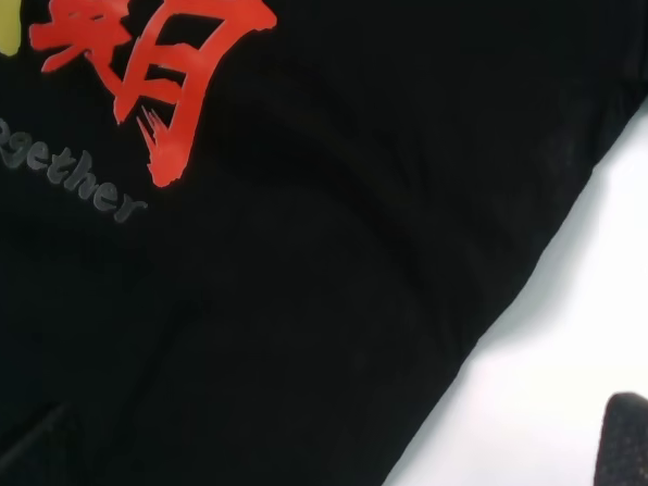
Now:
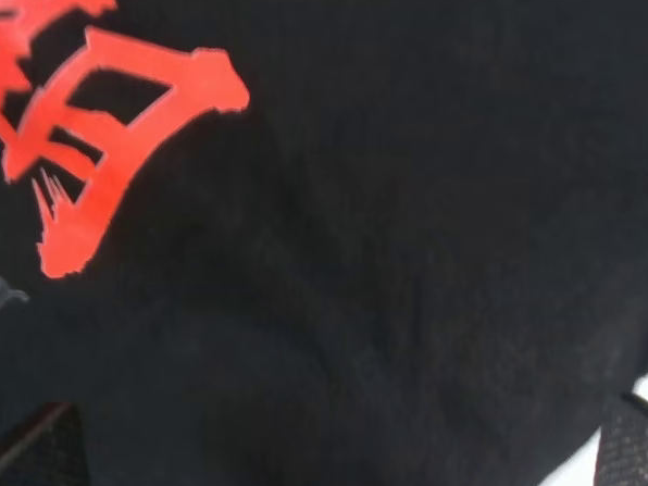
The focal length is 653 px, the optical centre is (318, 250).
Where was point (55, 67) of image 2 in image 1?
[144, 25]
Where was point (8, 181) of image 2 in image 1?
[119, 124]
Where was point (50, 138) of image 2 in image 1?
[147, 77]
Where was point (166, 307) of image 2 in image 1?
[246, 187]
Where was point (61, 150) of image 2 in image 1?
[155, 84]
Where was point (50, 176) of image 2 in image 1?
[149, 111]
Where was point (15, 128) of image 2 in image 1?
[122, 78]
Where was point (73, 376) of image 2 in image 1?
[188, 258]
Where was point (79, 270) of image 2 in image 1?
[180, 176]
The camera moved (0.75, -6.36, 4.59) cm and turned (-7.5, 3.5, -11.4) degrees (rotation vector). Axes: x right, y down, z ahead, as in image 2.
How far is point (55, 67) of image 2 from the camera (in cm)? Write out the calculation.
Same point in image 1: (144, 25)
Lens distortion: small
With the camera's turn undone = (144, 25) rotated by (7.5, -3.5, 11.4) degrees = (150, -117)
Shift in y = -117 - 67 = -184 px
Pixels from centre = -117 - 250 = -367 px
Depth = (focal length * move down - pixels from centre * move ahead) / shift = (653 * (-6.36) - (-367) * 4.59) / (-184) = (-4153.08 - (-1684.53)) / (-184) = -2468.55 / (-184) = 13.4 cm
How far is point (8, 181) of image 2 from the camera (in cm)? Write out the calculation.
Same point in image 1: (119, 124)
Lens distortion: small
With the camera's turn undone = (119, 124) rotated by (7.5, -3.5, 11.4) degrees = (106, -14)
Shift in y = -14 - 181 = -195 px
Pixels from centre = -14 - 250 = -264 px
Depth = (focal length * move down - pixels from centre * move ahead) / shift = (653 * (-6.36) - (-264) * 4.59) / (-195) = (-4153.08 - (-1211.76)) / (-195) = -2941.32 / (-195) = 15.1 cm
